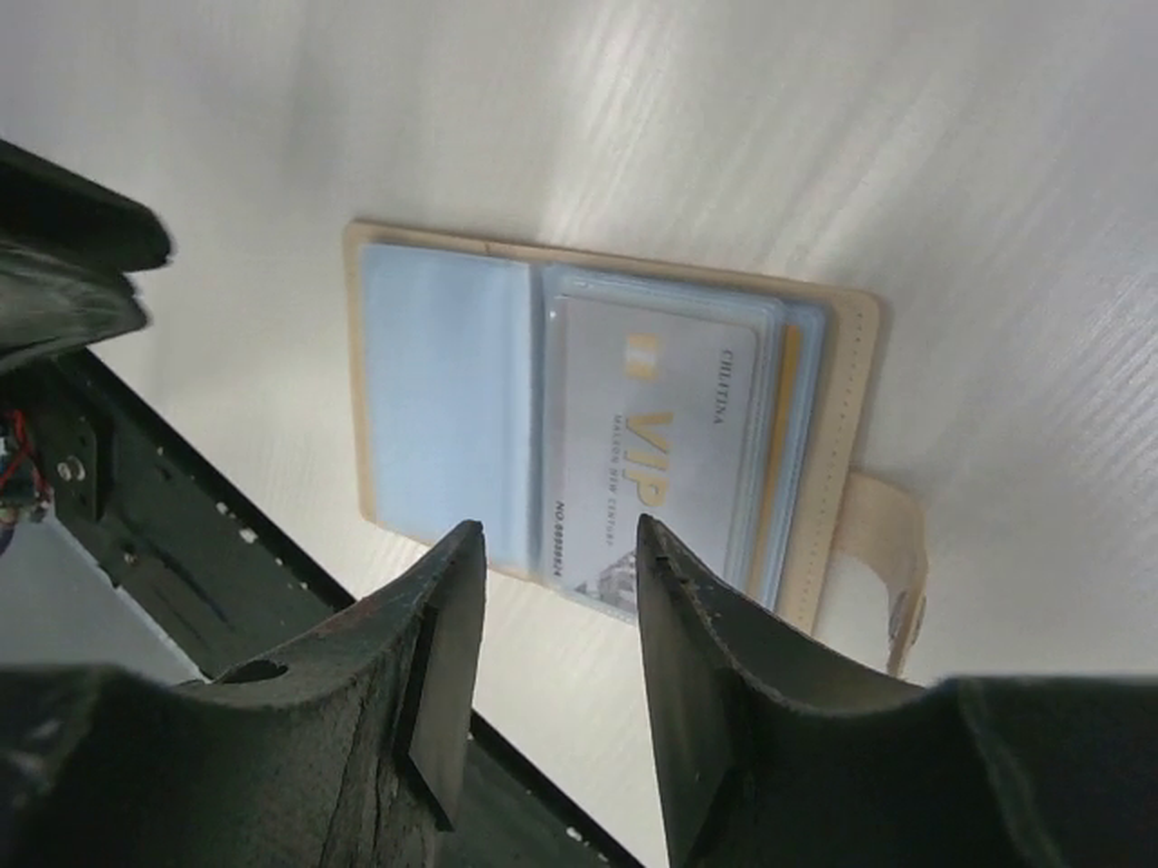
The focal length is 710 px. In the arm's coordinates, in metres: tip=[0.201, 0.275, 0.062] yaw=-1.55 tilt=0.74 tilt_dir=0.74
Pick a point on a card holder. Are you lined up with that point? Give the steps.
Card holder: at (456, 317)
Spot straight below the gripper: (651, 469)
Error right in the image ≈ -0.065 m
Error up in the image ≈ 0.032 m
Image right, in the arm's axes = (cos(yaw), sin(yaw)) = (cos(-1.55), sin(-1.55)) = (0.021, -1.000)
Image up, in the arm's axes = (-sin(yaw), cos(yaw)) = (1.000, 0.021)
Move = error right * image right + error up * image up = -0.065 * (0.021, -1.000) + 0.032 * (1.000, 0.021) = (0.031, 0.066) m
New position = tip + move = (0.201, 0.275) + (0.031, 0.066) = (0.232, 0.341) m
Distance to move = sqrt(0.031^2 + 0.066^2) = 0.073 m
Lined up (within 0.02 m)? 0.073 >= 0.02, so no
